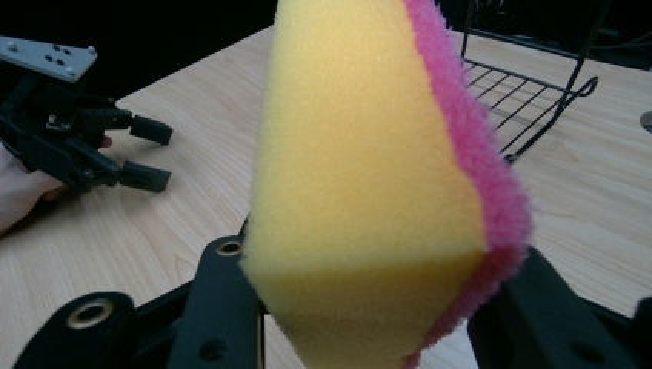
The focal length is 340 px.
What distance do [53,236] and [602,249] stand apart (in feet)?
1.455

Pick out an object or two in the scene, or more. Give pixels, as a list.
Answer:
- wire rack (538, 93)

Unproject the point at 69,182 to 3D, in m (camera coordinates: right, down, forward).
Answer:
(-0.209, -0.002, 0.271)

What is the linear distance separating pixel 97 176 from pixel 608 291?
0.377 metres

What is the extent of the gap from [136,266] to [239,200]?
97 mm

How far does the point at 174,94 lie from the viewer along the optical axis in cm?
46.4

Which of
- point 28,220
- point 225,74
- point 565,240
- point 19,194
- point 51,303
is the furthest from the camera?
point 225,74

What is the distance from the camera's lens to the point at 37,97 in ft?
0.856

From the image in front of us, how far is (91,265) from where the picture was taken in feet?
0.903

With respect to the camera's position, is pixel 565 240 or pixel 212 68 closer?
pixel 565 240

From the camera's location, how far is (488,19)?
159.7 cm

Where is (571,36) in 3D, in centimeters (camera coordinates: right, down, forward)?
(100.0, -60.3, 134.9)

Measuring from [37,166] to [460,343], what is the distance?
339 millimetres

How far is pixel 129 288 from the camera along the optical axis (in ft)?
0.834

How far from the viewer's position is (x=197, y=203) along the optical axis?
308 millimetres

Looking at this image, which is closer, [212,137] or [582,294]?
[582,294]

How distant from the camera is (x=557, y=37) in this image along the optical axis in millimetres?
1452

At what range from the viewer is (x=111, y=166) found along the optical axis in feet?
0.936
